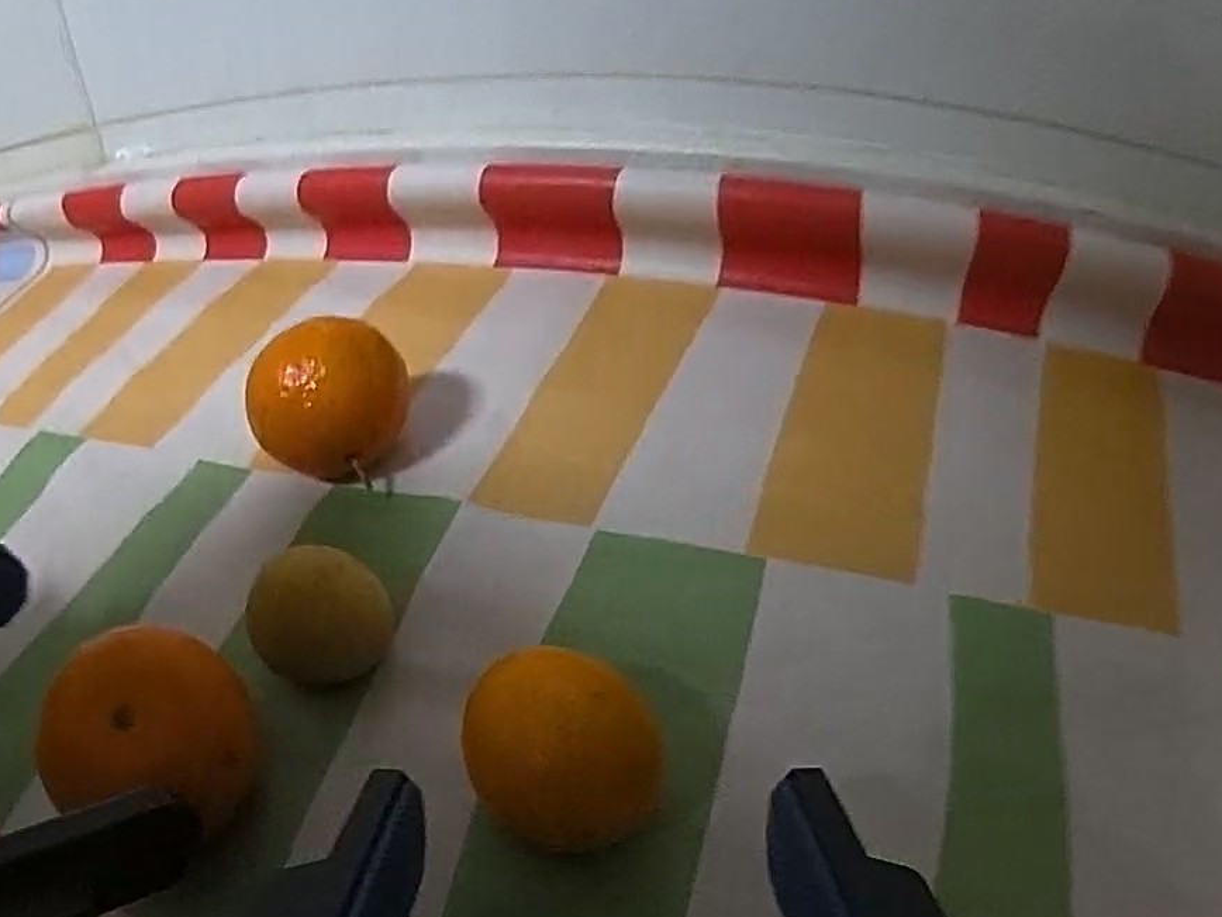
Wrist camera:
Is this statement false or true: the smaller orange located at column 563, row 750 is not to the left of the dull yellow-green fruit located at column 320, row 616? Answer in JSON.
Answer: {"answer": "true"}
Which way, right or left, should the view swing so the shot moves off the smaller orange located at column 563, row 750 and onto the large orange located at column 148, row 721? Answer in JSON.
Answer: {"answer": "left"}
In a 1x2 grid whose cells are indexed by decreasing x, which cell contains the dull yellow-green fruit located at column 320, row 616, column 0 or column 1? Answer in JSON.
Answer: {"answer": "column 1"}
